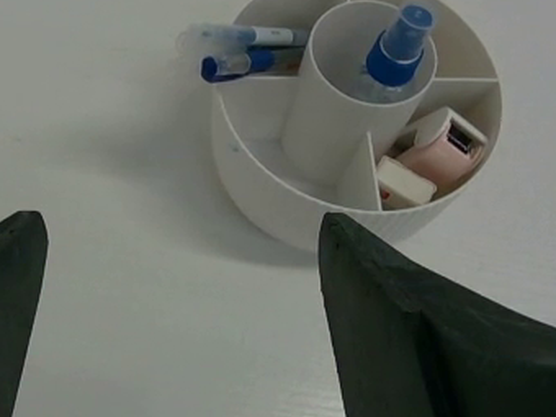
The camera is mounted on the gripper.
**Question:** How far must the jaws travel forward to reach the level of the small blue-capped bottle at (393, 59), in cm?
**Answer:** 13.1

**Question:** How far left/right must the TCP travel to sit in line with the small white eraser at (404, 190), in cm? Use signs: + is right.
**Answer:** 10.4

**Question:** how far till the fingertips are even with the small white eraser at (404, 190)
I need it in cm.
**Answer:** 10.2

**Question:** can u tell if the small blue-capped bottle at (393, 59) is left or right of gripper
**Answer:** right

